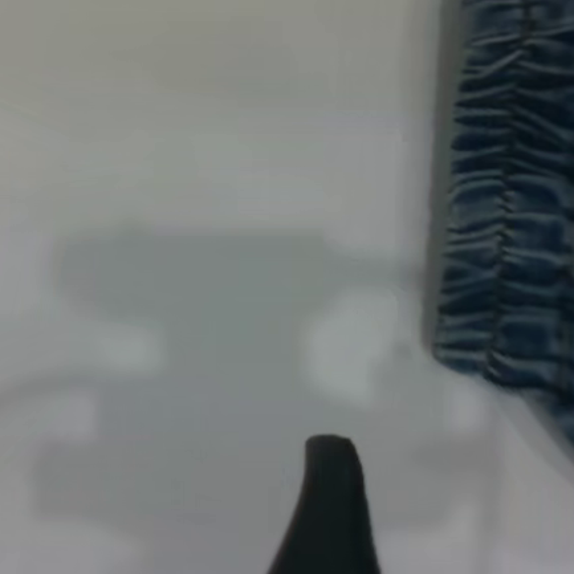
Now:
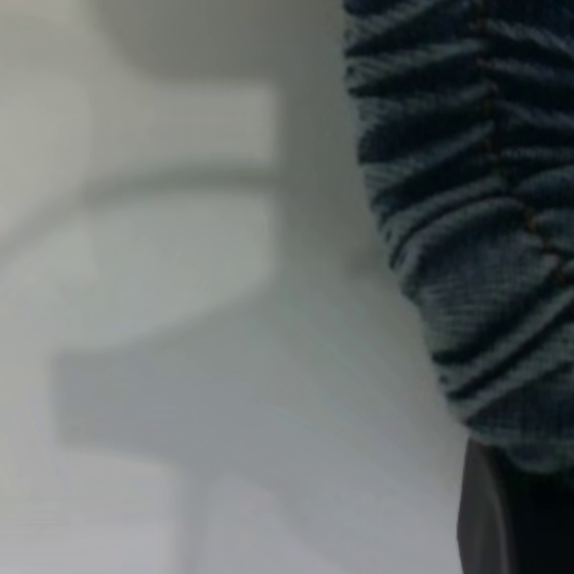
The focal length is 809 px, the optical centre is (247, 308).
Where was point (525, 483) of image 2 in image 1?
on the gripper
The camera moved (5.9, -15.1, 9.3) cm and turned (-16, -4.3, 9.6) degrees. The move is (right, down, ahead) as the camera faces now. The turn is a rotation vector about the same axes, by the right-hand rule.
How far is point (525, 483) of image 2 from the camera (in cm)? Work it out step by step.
Same point in image 1: it moves with the camera, so can't triangulate
Depth ≈ 10.8 cm
